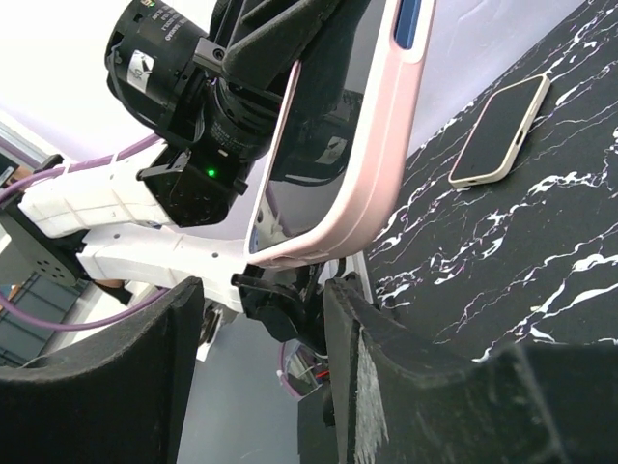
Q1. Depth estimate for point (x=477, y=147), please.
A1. About 50.3 cm.

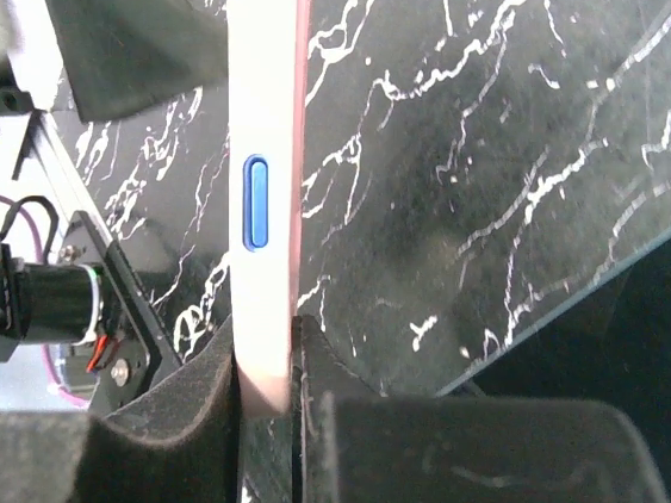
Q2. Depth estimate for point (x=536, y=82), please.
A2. About 18.6 cm.

